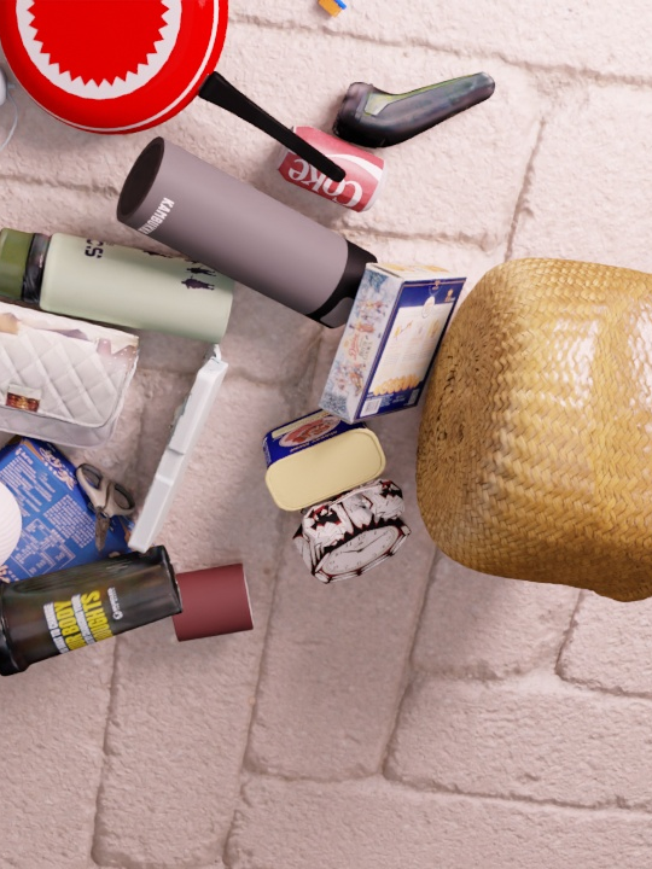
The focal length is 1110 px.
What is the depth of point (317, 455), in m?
1.095
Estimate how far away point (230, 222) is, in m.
0.977
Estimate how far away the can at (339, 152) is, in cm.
103.5
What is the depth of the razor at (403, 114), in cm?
101.8
